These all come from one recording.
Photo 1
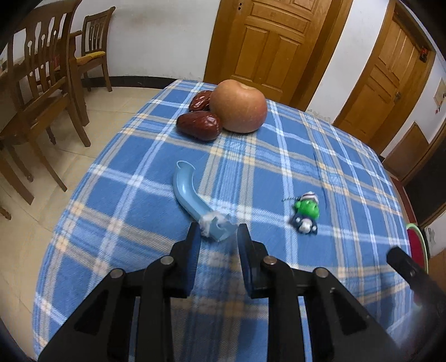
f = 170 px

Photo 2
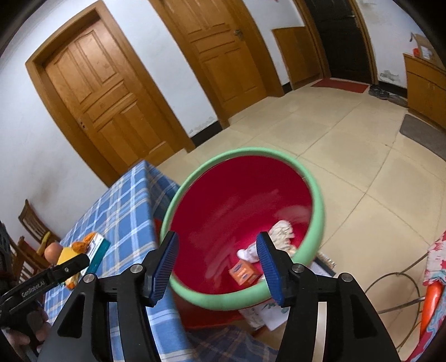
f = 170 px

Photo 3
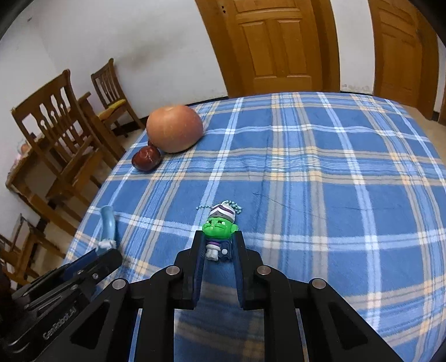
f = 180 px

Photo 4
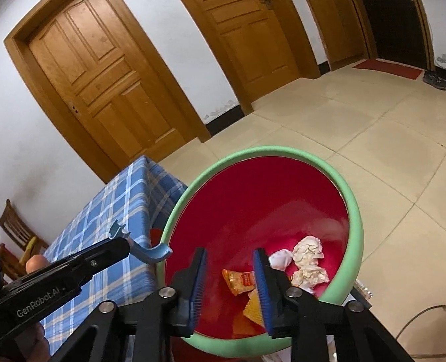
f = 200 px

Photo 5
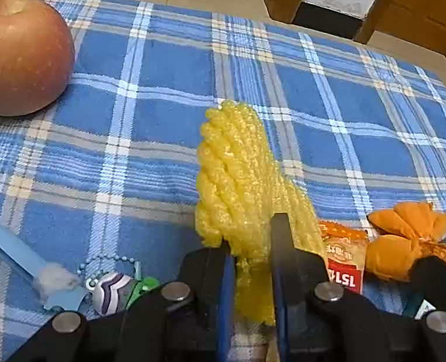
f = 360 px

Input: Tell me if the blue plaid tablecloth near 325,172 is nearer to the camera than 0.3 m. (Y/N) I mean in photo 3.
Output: Y
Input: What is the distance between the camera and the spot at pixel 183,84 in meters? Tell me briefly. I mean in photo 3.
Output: Its depth is about 1.407 m.
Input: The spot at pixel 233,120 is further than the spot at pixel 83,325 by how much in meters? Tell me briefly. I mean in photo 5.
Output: That's about 0.050 m.
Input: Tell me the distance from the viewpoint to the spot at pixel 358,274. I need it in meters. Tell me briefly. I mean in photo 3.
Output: Maybe 0.087 m.
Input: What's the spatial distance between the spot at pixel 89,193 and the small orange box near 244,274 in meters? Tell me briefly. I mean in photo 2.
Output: Straight line: 1.762 m.
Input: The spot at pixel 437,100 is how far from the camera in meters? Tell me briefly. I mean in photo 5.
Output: The depth is 0.325 m.
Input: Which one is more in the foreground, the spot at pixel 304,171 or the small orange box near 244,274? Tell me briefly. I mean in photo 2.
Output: The spot at pixel 304,171 is nearer the lens.
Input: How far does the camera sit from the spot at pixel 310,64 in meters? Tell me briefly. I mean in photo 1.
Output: About 1.116 m from the camera.
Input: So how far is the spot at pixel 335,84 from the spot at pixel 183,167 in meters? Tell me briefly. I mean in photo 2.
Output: About 2.231 m.
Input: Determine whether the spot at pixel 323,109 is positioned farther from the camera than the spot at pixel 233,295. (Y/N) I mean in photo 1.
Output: Y
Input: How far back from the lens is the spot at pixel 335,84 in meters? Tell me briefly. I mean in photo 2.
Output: Looks like 1.570 m.
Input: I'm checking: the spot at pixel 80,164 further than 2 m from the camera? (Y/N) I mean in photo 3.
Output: N
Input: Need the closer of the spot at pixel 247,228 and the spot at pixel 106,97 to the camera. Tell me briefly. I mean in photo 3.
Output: Looks like the spot at pixel 247,228.
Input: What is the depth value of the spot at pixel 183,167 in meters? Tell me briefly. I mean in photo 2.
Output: Close to 1.549 m.
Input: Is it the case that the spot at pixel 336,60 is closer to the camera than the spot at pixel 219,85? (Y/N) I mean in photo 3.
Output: Y
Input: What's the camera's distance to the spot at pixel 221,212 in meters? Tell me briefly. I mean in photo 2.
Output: It's 0.357 m away.
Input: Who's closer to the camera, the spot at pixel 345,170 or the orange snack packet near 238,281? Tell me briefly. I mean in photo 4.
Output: Should be the orange snack packet near 238,281.
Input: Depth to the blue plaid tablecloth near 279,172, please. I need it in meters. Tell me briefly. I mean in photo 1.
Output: About 0.189 m.
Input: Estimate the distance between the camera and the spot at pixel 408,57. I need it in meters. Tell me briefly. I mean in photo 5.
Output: Around 1.729 m.
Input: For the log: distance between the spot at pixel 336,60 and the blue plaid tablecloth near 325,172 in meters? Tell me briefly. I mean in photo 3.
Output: I'd say 1.439 m.
